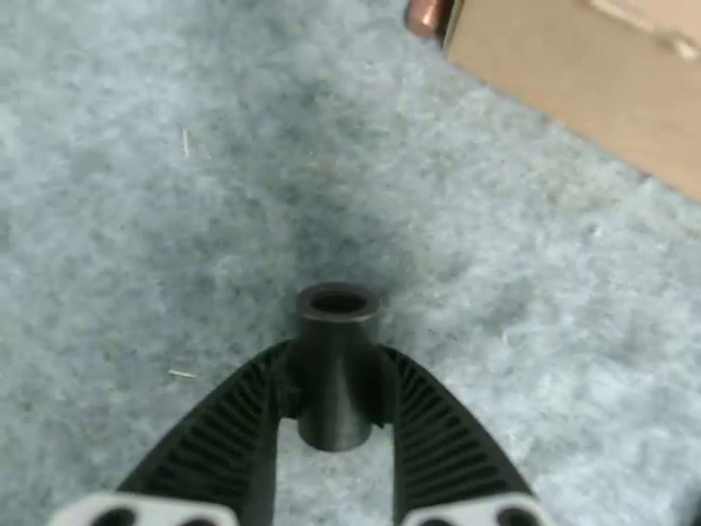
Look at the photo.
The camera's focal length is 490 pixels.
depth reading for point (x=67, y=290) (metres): 0.130
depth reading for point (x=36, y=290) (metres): 0.130
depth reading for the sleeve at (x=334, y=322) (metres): 0.100
